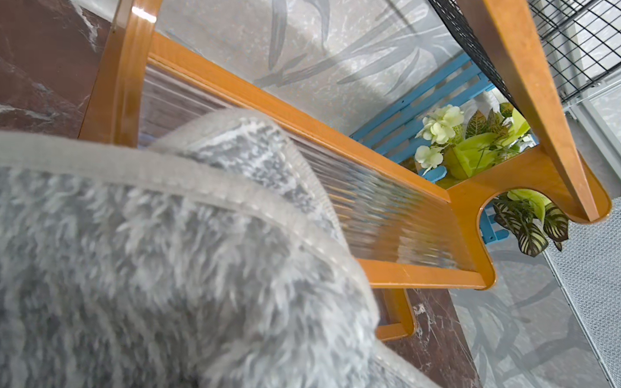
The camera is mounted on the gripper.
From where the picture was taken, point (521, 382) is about 68.5 centimeters away.
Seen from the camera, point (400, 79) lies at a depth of 60.2 centimeters.
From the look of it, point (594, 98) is 70.4 centimeters from the camera.
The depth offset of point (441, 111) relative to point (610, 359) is -12.1 centimeters.
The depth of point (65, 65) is 28.1 centimeters.
